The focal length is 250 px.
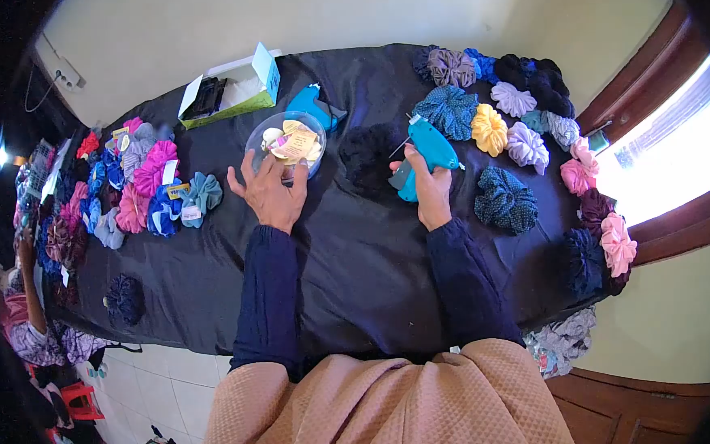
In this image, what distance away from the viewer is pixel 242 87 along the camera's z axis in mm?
503

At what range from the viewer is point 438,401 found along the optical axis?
210 mm

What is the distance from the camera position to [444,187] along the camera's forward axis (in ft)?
1.19

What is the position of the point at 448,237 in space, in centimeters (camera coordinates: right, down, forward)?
(13.8, 2.2, 34.8)

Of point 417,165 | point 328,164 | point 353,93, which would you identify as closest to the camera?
point 417,165

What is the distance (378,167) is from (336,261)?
6.80 inches

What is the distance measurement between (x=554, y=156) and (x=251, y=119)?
2.416 ft

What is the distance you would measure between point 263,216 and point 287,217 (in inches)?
1.50

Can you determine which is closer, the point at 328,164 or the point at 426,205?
the point at 426,205

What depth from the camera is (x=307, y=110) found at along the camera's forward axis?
0.46 m

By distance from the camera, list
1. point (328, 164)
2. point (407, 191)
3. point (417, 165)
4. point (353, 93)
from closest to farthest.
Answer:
1. point (417, 165)
2. point (407, 191)
3. point (328, 164)
4. point (353, 93)

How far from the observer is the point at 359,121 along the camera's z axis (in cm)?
46.9

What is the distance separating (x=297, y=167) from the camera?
0.37 metres

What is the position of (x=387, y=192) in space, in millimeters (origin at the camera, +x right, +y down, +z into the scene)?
(56, -51, 421)

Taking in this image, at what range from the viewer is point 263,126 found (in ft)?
1.36

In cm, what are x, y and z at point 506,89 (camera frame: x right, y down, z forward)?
(37.5, -34.0, 47.6)

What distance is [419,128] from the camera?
0.37 meters

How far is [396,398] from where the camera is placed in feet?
0.76

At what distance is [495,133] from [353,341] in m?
0.48

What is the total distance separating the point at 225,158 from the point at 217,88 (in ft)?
0.61

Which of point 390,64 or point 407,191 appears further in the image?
point 390,64

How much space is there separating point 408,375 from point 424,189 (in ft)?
0.88

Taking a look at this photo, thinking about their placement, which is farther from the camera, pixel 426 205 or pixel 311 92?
pixel 311 92
